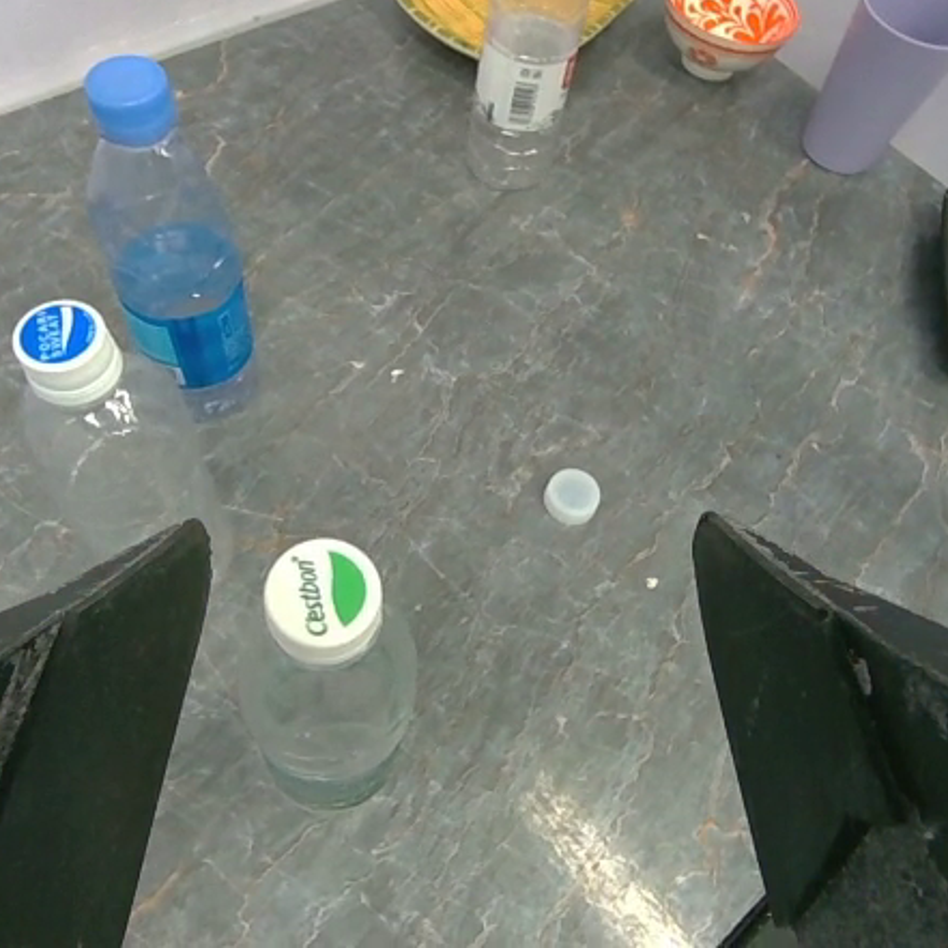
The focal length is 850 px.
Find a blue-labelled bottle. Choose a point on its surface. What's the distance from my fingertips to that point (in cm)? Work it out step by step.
Where the fingertips would meet: pixel (452, 540), depth ≈ 14.9 cm
Blue-labelled bottle: pixel (155, 205), depth ≈ 36.2 cm
Forward = object depth − fingertip depth = 36.2 − 14.9 = 21.3 cm
Right of the fingertips ≈ -13.0 cm
Down from the fingertips ≈ -11.8 cm
Straight-line distance = √(forward² + right² + down²) = √(21.3² + (-13.0)² + (-11.8)²) = 27.6 cm
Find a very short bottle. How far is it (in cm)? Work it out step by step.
Location: (108, 422)
Edges: (43, 475), (190, 415)
Size in pixels = √((190 − 43)² + (475 − 415)²) = 159 px
Physical size ≈ 6.0 cm
Depth = focal length × physical size ÷ size in pixels = 850 × 6.0 ÷ 159 = 32.1 cm
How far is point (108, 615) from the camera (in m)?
0.106
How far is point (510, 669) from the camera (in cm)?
45.2
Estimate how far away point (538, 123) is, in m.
0.578
